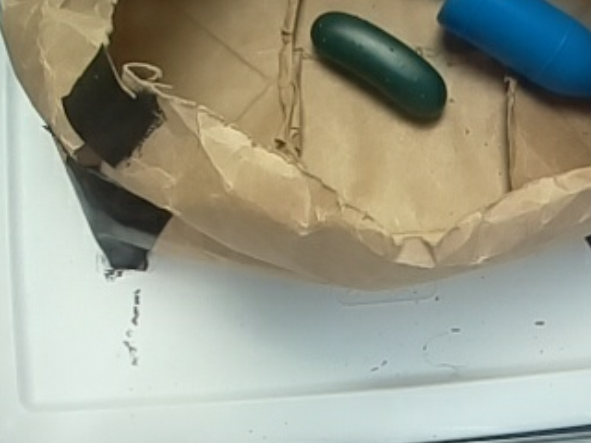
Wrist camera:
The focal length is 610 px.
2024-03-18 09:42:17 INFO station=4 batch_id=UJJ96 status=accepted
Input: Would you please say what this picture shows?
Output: An open brown paper bag, taped to a white surface, holds a dark green rounded object and part of a blue rounded object.
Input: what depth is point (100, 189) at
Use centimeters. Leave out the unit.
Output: 21.6
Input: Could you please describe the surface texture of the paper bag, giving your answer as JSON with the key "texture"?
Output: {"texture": "crinkled and creased"}
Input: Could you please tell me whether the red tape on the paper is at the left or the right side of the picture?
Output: Left, but the tape is black.
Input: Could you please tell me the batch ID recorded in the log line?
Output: UJJ96
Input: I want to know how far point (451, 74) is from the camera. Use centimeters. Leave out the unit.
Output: 31.6
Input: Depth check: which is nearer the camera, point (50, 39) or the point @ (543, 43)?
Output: point (50, 39)
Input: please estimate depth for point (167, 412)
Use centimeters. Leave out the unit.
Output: 28.6
